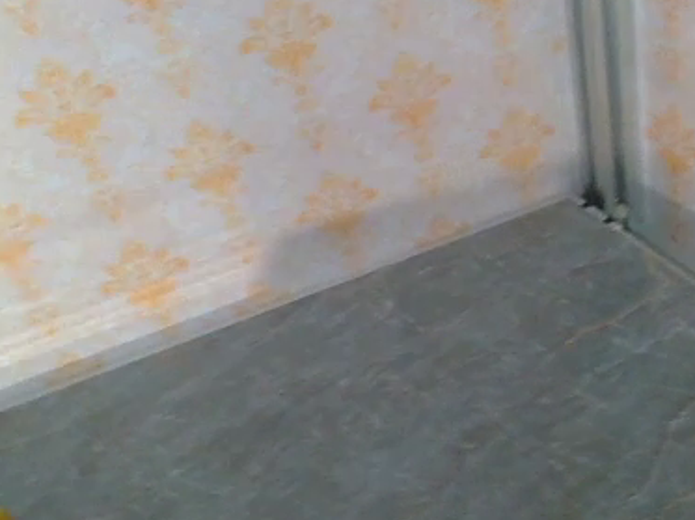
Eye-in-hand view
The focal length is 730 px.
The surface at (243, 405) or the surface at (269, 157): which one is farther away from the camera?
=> surface at (269, 157)
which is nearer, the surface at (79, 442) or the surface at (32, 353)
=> surface at (79, 442)
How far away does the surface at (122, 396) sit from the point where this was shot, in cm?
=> 45.6
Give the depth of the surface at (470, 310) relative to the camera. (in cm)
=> 44.1
